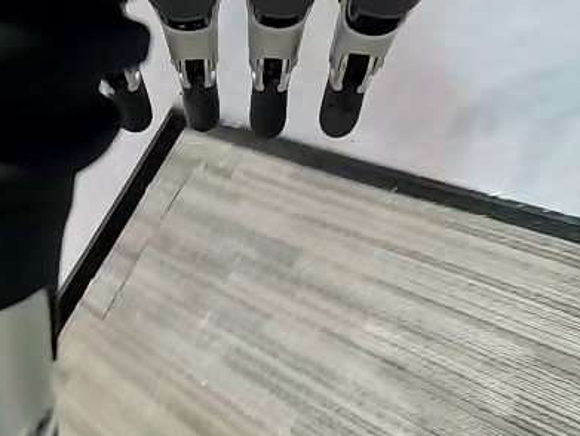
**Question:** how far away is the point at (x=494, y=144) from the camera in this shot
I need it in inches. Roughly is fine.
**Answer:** about 22 in

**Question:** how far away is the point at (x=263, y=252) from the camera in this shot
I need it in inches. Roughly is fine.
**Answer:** about 28 in

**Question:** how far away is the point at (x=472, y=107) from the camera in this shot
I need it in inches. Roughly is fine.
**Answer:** about 20 in

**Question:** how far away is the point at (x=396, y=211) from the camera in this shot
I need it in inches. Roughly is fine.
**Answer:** about 27 in

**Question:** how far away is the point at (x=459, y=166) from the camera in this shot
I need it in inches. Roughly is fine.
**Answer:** about 24 in

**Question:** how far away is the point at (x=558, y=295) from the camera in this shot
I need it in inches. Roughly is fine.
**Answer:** about 24 in

